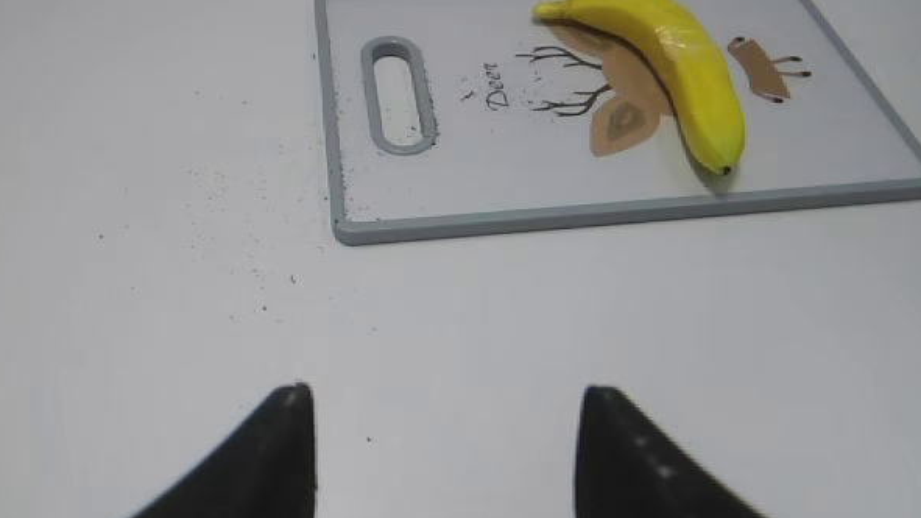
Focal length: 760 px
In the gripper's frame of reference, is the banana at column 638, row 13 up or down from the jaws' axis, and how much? up: 3.6 centimeters
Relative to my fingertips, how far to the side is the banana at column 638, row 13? right: 12.7 centimeters
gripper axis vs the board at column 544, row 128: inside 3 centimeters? no
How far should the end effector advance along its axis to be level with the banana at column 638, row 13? about 41.2 centimeters
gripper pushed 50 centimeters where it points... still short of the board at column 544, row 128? no
